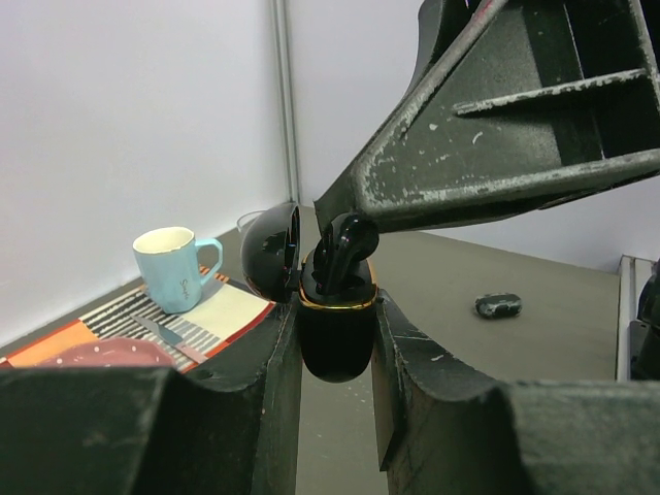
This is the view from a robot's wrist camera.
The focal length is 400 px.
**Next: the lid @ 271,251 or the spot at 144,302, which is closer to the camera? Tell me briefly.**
Should be the lid @ 271,251.

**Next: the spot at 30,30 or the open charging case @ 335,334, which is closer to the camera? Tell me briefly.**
Should be the open charging case @ 335,334.

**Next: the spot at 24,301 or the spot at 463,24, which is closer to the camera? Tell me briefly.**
Should be the spot at 463,24.

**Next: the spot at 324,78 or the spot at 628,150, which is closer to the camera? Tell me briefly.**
Should be the spot at 628,150.

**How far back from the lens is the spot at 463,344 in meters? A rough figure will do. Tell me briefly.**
About 0.52 metres.

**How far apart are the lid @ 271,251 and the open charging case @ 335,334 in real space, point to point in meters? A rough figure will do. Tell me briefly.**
Close to 0.03 metres.

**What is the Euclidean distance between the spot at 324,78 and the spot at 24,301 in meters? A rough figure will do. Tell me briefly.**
Looks like 0.69 metres.

